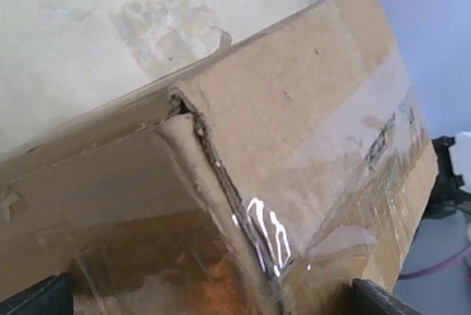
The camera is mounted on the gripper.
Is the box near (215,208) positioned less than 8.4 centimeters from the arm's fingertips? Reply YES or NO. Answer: YES
